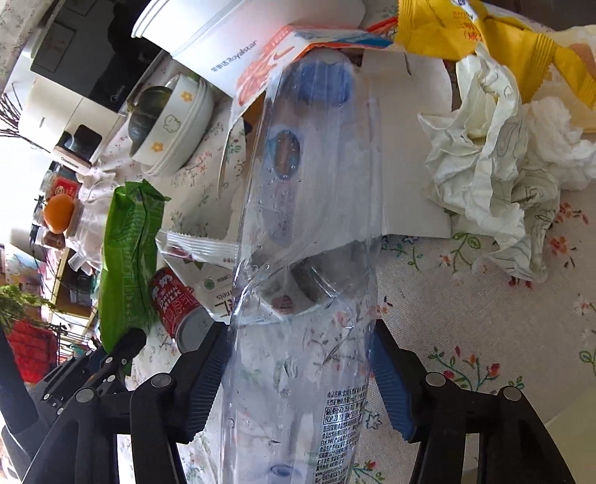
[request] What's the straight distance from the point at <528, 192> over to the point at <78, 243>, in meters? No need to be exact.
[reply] Roughly 0.64 meters in a straight line.
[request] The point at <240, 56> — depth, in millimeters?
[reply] Roughly 211 millimeters from the viewpoint.
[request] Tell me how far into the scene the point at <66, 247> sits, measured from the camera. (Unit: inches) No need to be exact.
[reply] I'd estimate 26 inches.
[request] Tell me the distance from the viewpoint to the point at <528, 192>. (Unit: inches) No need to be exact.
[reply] Depth: 4 inches.
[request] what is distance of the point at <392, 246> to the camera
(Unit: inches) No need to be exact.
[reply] 6 inches, roughly.
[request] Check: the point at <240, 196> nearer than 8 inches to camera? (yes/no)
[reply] no
